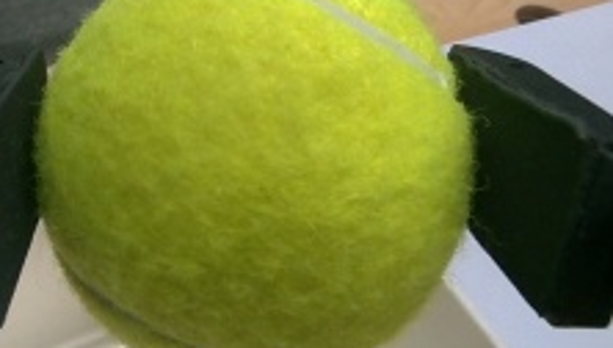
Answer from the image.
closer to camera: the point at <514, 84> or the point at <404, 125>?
the point at <404, 125>
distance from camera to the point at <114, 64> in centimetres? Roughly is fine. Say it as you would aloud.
seven centimetres
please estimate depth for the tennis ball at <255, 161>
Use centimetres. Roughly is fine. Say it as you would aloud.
six centimetres
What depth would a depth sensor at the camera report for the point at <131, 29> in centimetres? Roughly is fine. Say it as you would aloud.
seven centimetres
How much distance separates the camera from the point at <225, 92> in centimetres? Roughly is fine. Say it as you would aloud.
six centimetres
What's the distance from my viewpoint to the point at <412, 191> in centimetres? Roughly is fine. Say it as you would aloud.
seven centimetres
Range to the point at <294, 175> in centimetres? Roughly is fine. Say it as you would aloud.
six centimetres
